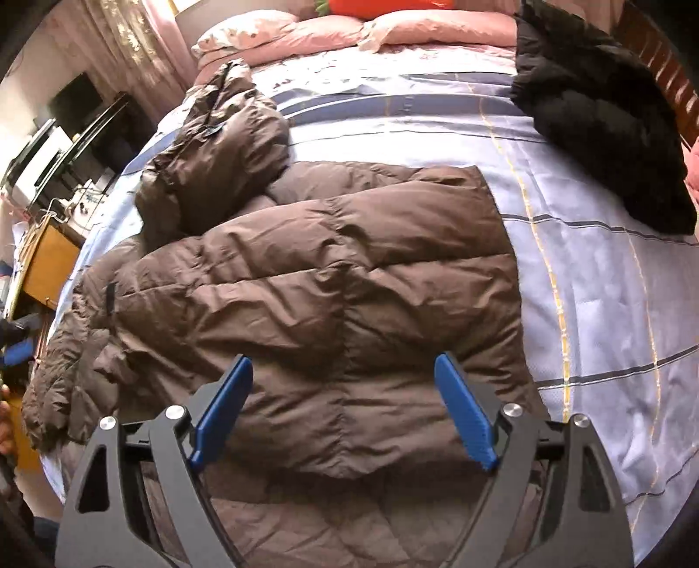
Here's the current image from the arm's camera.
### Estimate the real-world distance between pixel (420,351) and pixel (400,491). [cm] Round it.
10 centimetres.

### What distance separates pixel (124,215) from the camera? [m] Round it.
0.41 metres.

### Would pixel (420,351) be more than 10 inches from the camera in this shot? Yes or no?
No.

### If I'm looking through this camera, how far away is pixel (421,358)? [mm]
151 millimetres.

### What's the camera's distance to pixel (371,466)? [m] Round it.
0.13 metres.

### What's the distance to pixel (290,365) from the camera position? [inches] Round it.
6 inches.

